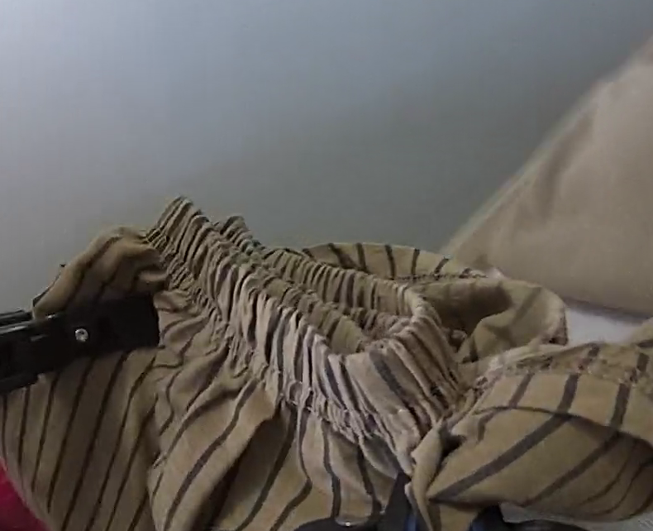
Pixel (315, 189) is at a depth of 128 centimetres.
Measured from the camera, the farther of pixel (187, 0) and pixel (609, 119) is pixel (187, 0).
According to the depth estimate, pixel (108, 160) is 113 centimetres from the camera.
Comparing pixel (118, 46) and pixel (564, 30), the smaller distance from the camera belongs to pixel (118, 46).
